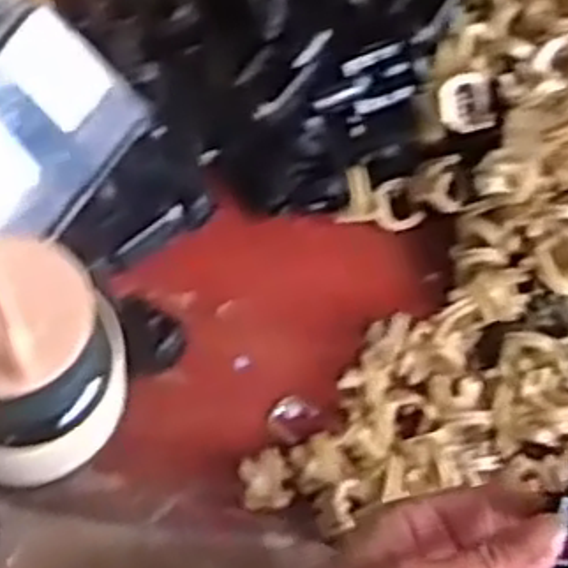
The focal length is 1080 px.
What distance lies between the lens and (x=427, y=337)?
1.613 ft

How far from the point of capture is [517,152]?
48.8 centimetres

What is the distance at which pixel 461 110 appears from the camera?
1.639 feet

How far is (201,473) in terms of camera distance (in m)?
0.471

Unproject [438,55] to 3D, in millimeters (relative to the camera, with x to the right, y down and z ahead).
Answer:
(70, -103, 503)

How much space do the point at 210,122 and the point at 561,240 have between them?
16.8 cm

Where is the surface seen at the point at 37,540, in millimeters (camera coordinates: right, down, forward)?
(-98, 102, 424)

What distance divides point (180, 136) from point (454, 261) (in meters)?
0.140

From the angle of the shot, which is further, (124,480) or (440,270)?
(440,270)

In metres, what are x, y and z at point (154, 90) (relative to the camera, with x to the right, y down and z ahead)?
(-0.059, -0.087, 0.491)

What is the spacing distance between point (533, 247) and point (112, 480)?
21.3 centimetres

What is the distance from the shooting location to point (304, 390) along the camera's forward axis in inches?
19.05

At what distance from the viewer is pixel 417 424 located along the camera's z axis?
477 mm

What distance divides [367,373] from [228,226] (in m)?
0.097

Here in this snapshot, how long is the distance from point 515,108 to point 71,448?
24.4 cm

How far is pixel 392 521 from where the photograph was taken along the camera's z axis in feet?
1.195

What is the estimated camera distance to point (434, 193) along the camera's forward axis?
50.1 centimetres

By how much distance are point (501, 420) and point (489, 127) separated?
0.430 feet

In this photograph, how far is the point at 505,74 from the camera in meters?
0.500
